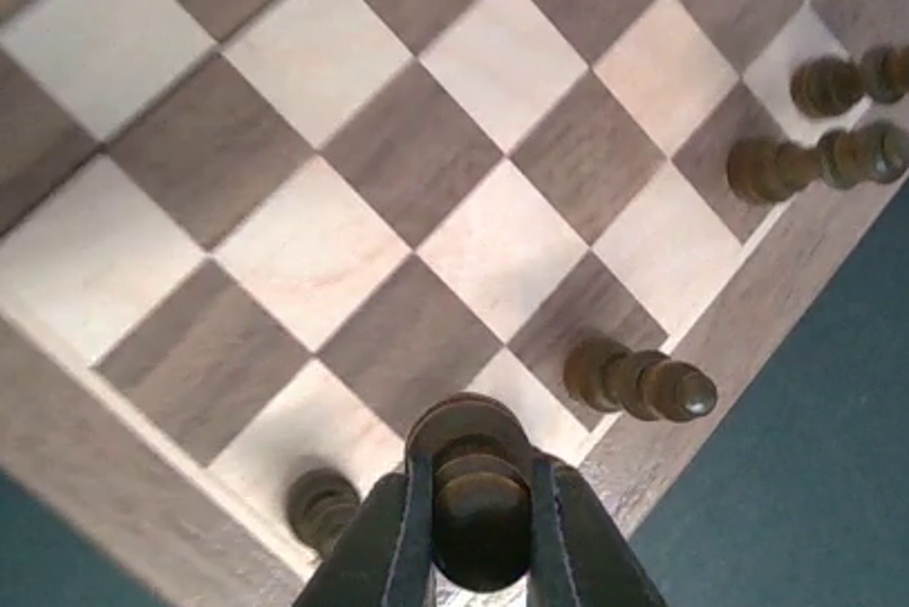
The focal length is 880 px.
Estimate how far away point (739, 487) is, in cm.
24.4
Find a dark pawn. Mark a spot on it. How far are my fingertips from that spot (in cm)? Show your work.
Where the fingertips would meet: pixel (486, 519), depth: about 9.6 cm
Dark pawn: pixel (607, 377), depth: about 18.8 cm
Ahead = object depth - fingertip depth = 18.8 - 9.6 = 9.2 cm
Right of the fingertips: about 2.7 cm
Down from the fingertips: about 0.1 cm
Total distance = sqrt(ahead^2 + right^2 + down^2) = sqrt(9.2^2 + 2.7^2 + 0.1^2) = 9.6 cm
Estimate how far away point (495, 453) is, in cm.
9.5
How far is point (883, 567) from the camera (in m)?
0.259
